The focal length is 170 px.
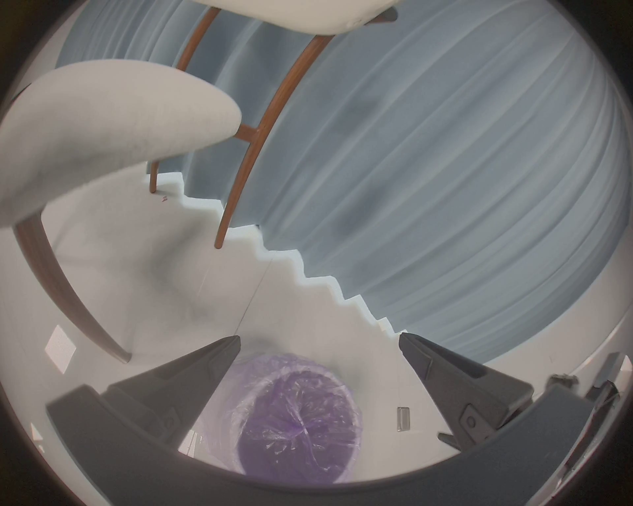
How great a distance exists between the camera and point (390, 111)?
0.304 meters

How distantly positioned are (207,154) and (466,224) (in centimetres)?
84.3

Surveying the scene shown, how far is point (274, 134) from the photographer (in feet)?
1.198

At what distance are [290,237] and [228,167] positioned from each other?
0.327 meters

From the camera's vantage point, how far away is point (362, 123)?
13.21 inches

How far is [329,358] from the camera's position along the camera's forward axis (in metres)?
0.546

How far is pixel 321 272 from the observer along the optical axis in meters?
0.682

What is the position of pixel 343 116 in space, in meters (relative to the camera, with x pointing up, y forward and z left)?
(0.366, 0.377, -0.073)

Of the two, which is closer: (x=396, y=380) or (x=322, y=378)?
(x=322, y=378)

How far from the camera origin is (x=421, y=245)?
53.3 cm

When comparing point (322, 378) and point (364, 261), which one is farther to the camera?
point (364, 261)

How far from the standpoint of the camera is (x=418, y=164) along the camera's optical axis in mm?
386

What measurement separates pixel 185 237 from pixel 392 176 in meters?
0.667

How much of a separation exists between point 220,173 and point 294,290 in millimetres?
499

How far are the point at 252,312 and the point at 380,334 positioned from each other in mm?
646

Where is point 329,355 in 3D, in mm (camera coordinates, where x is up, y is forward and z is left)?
(-367, 555, -49)

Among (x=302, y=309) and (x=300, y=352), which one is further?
(x=302, y=309)

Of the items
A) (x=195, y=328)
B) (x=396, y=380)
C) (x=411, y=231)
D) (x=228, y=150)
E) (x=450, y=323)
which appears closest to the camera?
(x=195, y=328)

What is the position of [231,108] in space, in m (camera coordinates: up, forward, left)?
(0.202, 0.178, 0.118)

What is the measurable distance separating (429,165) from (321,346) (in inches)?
25.74

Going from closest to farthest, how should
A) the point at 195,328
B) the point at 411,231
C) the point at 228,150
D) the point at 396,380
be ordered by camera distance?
1. the point at 195,328
2. the point at 228,150
3. the point at 411,231
4. the point at 396,380

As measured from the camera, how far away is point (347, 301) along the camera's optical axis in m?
0.795

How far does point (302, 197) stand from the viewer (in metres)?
0.473
